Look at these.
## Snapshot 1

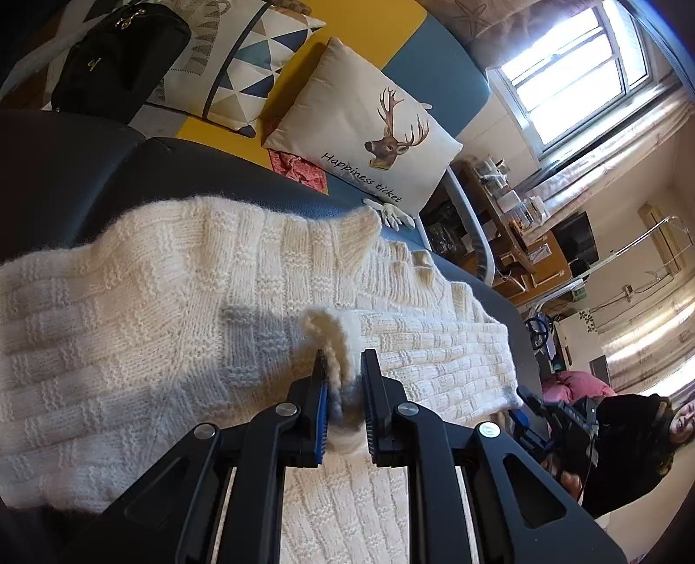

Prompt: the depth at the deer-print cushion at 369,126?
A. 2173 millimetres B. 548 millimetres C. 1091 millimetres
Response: B. 548 millimetres

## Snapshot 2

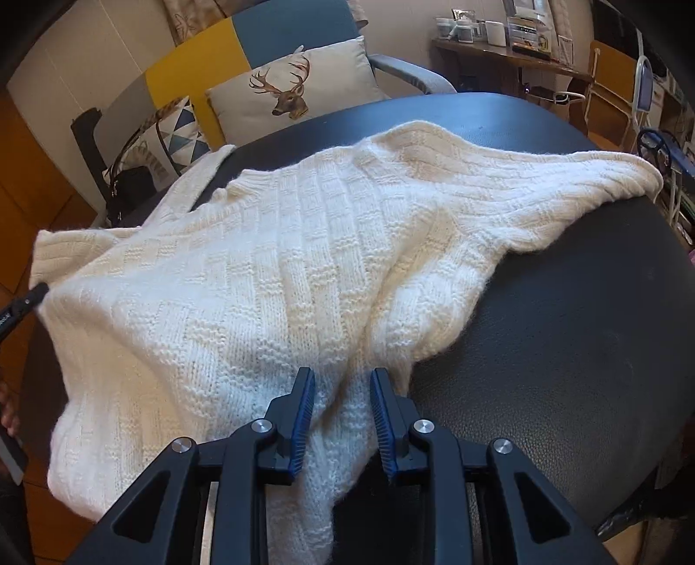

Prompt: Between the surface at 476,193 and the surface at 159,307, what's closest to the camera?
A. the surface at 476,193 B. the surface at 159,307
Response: B. the surface at 159,307

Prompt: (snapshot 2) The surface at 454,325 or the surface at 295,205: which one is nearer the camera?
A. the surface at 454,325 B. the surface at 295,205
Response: A. the surface at 454,325

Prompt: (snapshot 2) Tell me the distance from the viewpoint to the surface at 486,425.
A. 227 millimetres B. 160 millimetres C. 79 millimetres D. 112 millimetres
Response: D. 112 millimetres

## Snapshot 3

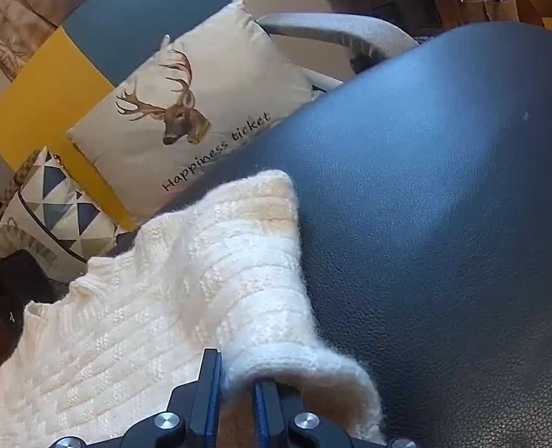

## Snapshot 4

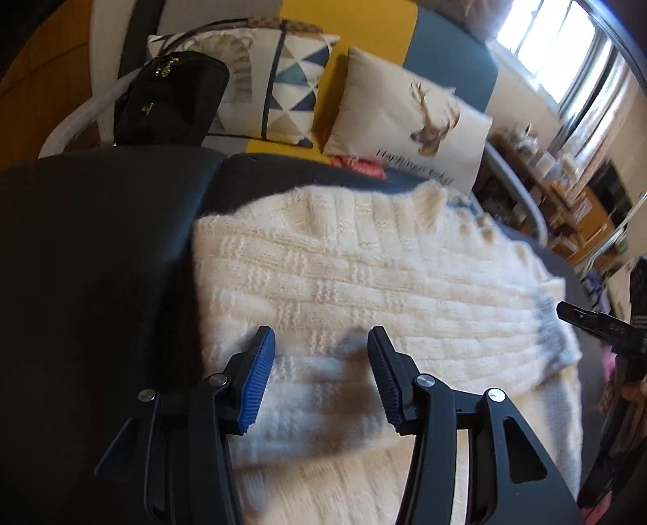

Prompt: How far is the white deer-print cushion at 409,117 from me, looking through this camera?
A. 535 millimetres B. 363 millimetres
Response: A. 535 millimetres

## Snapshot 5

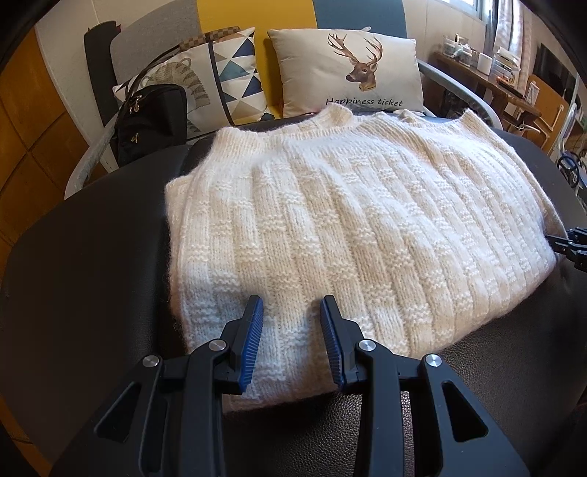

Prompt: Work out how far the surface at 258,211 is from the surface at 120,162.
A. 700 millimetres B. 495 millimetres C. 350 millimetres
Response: A. 700 millimetres

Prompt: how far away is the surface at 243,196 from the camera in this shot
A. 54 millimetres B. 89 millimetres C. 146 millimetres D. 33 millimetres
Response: C. 146 millimetres

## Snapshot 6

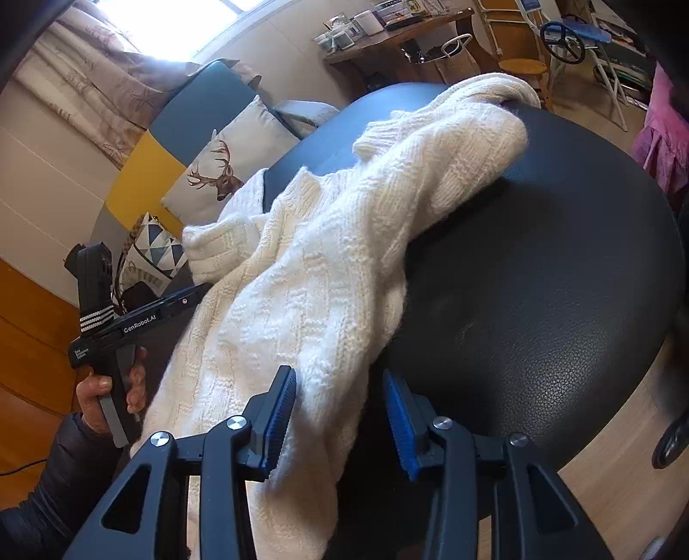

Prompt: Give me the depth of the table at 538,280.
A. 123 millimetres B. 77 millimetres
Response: A. 123 millimetres

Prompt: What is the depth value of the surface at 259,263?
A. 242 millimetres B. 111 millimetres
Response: A. 242 millimetres

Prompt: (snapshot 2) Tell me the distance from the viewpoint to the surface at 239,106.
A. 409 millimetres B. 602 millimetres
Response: B. 602 millimetres

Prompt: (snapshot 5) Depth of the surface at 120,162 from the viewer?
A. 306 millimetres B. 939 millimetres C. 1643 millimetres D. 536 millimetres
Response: D. 536 millimetres

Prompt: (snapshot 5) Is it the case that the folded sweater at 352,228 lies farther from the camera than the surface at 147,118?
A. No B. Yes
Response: A. No

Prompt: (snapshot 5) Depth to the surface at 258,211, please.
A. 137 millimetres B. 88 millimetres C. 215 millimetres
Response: A. 137 millimetres

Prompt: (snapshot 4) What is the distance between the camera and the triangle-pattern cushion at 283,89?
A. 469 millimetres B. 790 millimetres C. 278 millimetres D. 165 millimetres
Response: A. 469 millimetres

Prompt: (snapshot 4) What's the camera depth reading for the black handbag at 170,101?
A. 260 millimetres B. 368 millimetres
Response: B. 368 millimetres

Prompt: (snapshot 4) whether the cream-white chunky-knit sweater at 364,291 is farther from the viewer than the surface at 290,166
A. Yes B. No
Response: B. No

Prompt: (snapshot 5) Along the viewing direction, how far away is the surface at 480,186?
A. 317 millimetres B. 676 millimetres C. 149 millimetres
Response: C. 149 millimetres

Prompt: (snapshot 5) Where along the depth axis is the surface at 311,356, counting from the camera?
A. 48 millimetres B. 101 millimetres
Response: B. 101 millimetres

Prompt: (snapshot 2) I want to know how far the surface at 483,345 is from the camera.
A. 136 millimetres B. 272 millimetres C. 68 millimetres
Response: A. 136 millimetres

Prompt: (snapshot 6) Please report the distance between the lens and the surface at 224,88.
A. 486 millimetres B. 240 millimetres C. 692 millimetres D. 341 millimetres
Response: C. 692 millimetres

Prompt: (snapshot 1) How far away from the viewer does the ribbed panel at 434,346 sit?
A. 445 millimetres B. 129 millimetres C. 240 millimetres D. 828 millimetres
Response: C. 240 millimetres

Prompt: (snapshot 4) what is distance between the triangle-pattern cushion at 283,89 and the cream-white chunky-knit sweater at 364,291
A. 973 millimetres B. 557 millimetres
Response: B. 557 millimetres

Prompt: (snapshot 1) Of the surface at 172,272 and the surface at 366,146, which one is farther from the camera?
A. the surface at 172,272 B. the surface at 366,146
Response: B. the surface at 366,146

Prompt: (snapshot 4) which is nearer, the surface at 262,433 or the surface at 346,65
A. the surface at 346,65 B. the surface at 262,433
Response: B. the surface at 262,433

